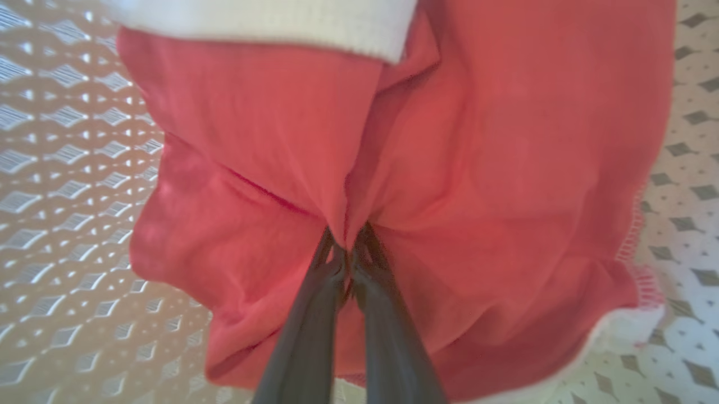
Prompt: From where this photo was taken, how far away is the surface at column 58, row 311 in cm?
Response: ~18.4 centimeters

